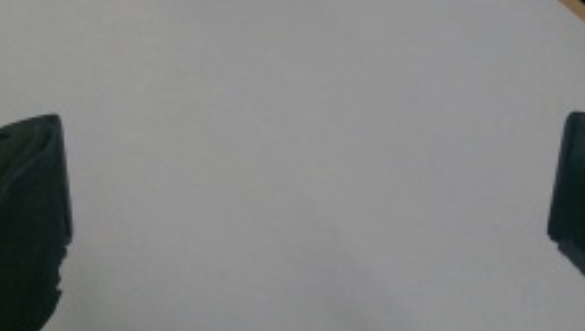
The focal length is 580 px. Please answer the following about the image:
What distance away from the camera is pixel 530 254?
0.748 feet

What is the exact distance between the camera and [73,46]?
19.9 cm

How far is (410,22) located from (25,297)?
26.8cm

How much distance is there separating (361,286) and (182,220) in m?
0.059

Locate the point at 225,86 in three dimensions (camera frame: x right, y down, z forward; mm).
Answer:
(-25, -30, 217)

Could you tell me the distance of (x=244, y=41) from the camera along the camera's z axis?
0.787 feet

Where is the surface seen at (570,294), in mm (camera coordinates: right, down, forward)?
(101, 46, 222)

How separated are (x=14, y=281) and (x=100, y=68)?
0.448ft

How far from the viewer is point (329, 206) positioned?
0.201m

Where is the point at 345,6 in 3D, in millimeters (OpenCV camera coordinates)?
(27, -81, 292)

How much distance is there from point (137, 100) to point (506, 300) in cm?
14.3

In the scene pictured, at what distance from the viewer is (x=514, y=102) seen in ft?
0.977

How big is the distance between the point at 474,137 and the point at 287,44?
0.093 m

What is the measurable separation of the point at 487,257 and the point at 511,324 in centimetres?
2.5

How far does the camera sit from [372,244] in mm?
198

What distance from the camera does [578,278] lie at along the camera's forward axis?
0.230 meters

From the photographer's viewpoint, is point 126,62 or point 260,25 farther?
point 260,25

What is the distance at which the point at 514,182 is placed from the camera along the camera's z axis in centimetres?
25.3

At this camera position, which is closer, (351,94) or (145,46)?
(145,46)

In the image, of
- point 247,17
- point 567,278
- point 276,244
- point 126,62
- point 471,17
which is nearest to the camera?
point 276,244

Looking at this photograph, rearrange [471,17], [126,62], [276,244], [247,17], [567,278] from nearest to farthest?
[276,244]
[126,62]
[567,278]
[247,17]
[471,17]

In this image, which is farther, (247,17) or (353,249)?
(247,17)

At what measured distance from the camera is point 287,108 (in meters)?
0.224
